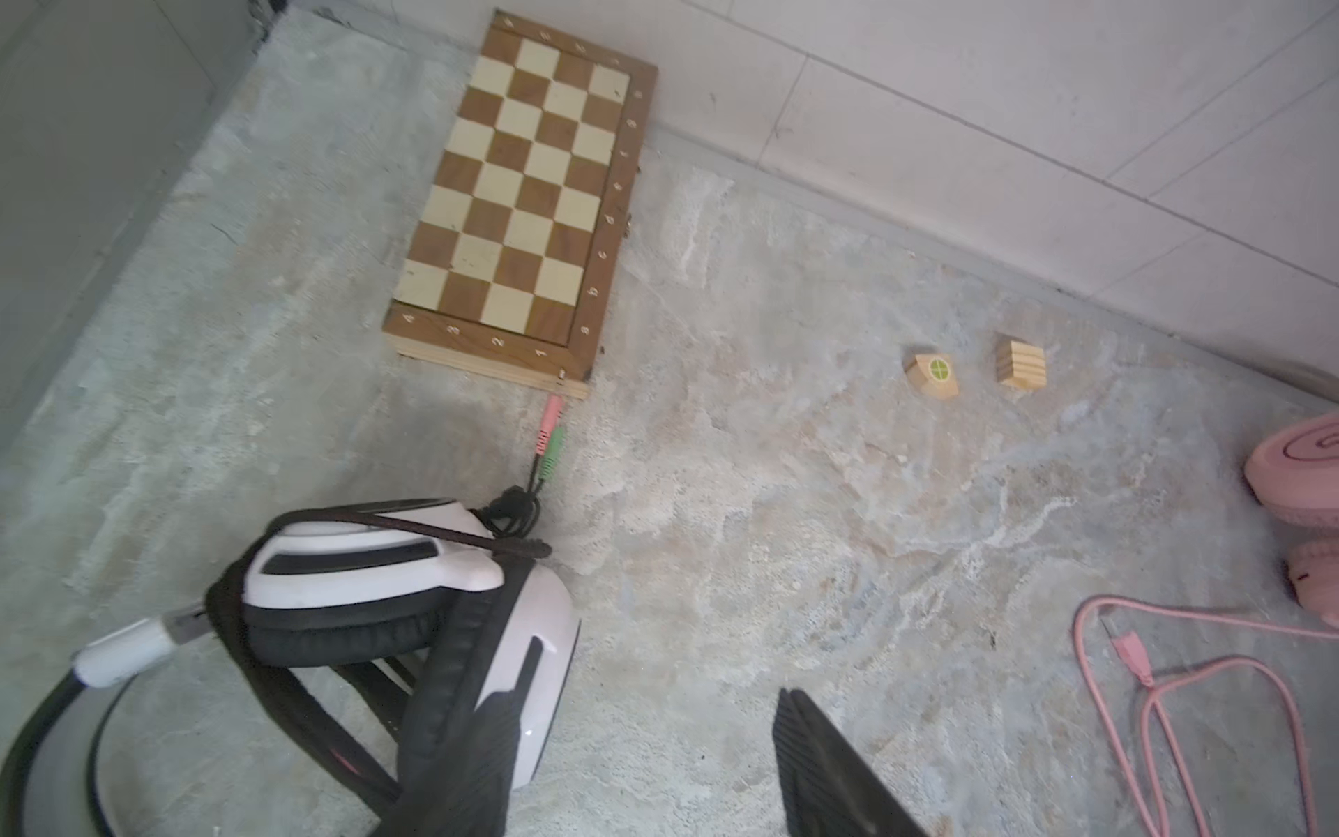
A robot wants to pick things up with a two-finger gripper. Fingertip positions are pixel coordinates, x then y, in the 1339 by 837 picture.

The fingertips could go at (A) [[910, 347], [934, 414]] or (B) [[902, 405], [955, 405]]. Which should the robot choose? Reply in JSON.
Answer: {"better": "A", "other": "slips"}

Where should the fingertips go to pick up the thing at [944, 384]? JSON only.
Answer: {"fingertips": [[906, 345], [945, 416]]}

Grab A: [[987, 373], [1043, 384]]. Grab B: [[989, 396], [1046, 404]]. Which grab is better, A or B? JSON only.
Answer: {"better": "A", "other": "slips"}

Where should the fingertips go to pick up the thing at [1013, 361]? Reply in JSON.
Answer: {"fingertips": [[978, 356], [1050, 378]]}

